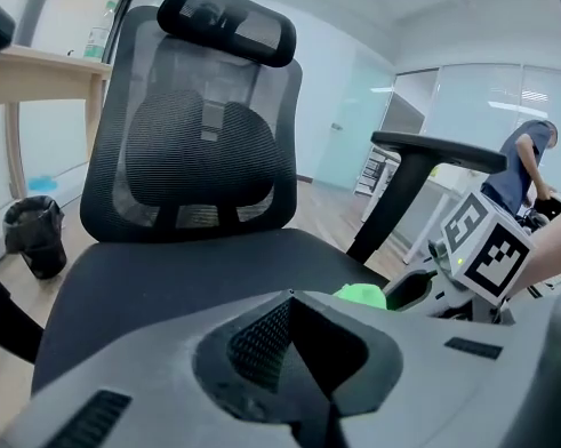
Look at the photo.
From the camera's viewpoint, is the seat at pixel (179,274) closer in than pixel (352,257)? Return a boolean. true
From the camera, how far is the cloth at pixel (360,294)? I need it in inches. 7.3 inches
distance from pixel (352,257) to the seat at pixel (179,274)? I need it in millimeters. 340 millimeters
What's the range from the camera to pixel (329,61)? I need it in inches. 70.4 inches
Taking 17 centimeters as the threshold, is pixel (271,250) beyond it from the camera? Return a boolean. true
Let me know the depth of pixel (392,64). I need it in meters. 1.828 meters
